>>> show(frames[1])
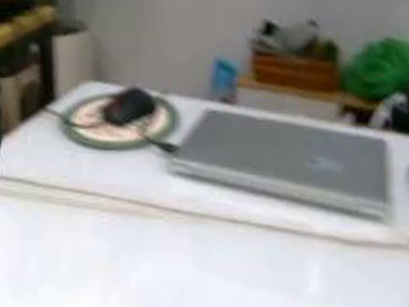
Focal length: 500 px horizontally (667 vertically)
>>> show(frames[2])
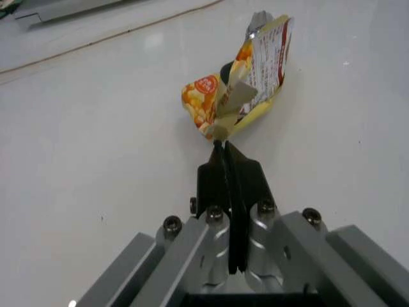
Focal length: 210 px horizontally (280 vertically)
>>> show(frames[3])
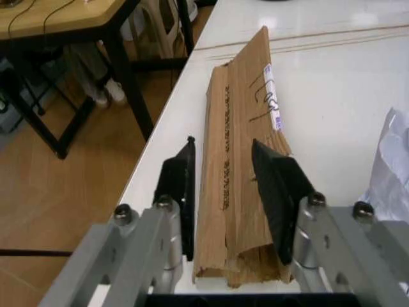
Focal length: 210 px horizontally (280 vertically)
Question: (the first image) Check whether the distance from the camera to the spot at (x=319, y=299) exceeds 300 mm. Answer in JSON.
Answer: {"value": true}

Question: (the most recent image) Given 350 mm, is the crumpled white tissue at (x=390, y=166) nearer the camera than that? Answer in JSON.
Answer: {"value": true}

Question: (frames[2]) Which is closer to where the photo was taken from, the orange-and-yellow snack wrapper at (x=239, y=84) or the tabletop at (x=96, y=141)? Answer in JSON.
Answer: {"value": "orange-and-yellow snack wrapper"}

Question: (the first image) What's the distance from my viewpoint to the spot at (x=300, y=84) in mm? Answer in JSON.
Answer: {"value_mm": 2290}

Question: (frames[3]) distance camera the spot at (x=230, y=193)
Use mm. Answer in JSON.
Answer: {"value_mm": 196}

